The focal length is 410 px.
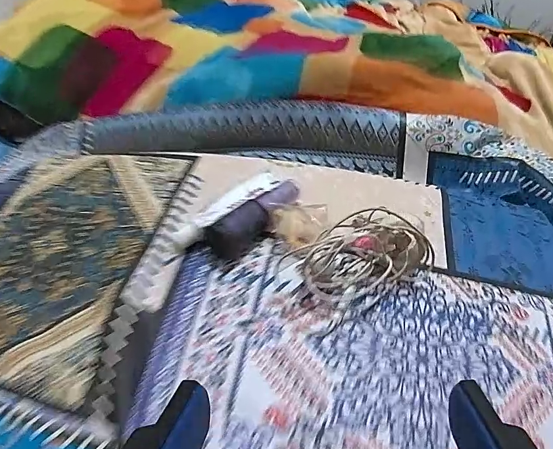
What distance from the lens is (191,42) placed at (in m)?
0.534

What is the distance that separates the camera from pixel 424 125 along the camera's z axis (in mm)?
399

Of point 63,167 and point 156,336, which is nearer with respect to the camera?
point 156,336

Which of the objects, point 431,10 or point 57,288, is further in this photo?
point 431,10

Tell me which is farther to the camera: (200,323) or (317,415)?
(200,323)

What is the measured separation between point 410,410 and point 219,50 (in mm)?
489

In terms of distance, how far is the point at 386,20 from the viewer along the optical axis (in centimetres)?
82.6

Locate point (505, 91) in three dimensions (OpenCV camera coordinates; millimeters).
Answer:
(340, -218, 528)

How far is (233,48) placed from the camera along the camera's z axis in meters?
0.514

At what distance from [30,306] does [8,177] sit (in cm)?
18.2

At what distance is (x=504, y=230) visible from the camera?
317 millimetres

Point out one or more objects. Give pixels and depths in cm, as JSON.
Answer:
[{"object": "dark purple roll", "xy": [250, 218], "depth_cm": 27.1}, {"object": "patchwork bed cover", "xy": [369, 386], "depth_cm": 21.3}, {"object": "bright multicoloured blanket", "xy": [264, 37], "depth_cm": 53.9}]

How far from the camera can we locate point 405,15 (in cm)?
88.7

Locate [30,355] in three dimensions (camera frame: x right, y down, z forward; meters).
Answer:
(-0.160, 0.075, 0.214)

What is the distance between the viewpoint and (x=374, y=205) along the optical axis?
32.0 cm

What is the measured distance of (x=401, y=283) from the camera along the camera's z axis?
26.8 cm

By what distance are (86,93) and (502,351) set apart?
55.9 centimetres

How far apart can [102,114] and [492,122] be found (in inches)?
18.74
